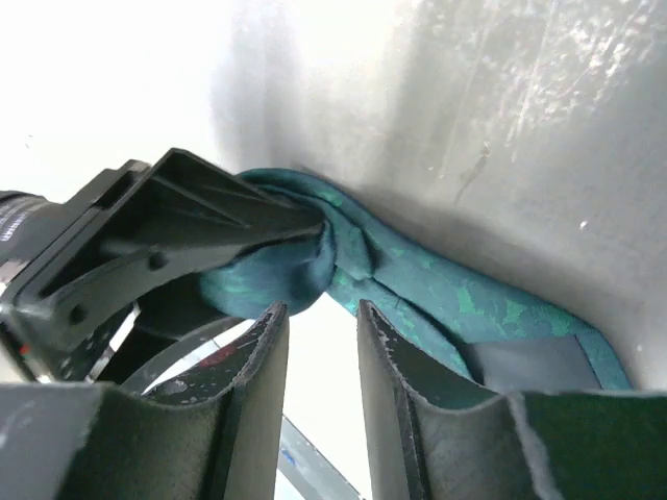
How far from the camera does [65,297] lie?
5.22 inches

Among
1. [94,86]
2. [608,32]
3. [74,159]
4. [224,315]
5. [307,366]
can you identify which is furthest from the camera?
[74,159]

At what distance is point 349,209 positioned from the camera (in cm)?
18.7

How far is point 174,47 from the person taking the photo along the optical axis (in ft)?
0.781

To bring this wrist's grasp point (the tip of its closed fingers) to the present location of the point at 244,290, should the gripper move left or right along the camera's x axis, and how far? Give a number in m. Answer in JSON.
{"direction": "left", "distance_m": 0.037}

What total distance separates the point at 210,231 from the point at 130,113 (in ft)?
0.694

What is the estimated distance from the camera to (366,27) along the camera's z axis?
143 mm

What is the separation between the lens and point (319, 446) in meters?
0.348

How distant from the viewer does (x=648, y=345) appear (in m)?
0.123

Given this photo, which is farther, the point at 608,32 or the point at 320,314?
the point at 320,314

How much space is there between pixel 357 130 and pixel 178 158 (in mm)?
88

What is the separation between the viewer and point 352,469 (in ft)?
1.044

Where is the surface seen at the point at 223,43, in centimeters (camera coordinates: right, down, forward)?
(-5.5, -10.6, 20.3)

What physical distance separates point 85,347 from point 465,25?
0.177 m

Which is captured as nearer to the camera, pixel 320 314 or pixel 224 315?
pixel 224 315

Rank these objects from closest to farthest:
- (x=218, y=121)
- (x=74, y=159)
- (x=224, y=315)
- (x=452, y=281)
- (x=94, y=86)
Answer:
(x=452, y=281)
(x=224, y=315)
(x=218, y=121)
(x=94, y=86)
(x=74, y=159)

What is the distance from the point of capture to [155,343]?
18.6 cm

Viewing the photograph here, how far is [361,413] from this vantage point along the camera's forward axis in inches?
10.48

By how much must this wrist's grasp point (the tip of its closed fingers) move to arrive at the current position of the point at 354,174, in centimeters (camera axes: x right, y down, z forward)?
(1.3, -5.5, 3.0)

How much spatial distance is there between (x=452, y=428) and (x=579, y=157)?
0.328 feet

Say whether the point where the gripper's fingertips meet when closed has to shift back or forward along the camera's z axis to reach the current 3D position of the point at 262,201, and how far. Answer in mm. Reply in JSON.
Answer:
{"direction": "forward", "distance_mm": 46}

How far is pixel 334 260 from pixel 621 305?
0.393 feet

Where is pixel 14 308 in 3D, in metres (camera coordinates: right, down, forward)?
(-0.102, 0.018, 0.129)

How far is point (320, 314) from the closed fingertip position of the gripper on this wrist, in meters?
0.102

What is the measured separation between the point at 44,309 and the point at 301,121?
126mm

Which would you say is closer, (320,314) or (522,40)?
(522,40)

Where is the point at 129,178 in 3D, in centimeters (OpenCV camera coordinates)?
(-9.4, -3.4, 18.6)
